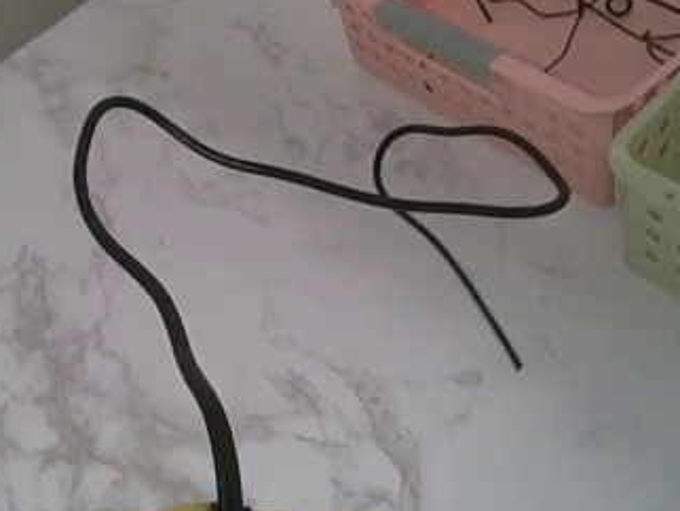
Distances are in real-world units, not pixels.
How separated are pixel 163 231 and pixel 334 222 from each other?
0.105m

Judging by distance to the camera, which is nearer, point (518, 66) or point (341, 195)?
point (518, 66)

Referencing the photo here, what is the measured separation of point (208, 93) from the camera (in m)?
0.562

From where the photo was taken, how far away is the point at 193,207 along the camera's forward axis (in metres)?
0.501

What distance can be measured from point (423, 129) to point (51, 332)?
24.6cm

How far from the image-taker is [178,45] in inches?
23.70

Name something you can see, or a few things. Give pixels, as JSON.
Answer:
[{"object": "thin black cable", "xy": [150, 273]}]

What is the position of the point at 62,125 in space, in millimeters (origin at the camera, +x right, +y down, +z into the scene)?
(-199, -93, 576)

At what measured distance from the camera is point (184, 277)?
47.1 centimetres

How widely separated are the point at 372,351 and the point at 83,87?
32.2 centimetres

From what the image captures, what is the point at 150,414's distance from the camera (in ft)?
1.382

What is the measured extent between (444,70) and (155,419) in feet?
0.782

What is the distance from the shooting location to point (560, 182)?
44.8 centimetres

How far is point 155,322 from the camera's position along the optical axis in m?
0.456

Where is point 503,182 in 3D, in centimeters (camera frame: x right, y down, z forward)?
(8.7, -4.0, 46.5)

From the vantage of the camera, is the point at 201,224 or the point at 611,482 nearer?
the point at 611,482

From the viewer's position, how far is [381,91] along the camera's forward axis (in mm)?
527

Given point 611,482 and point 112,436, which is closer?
point 611,482
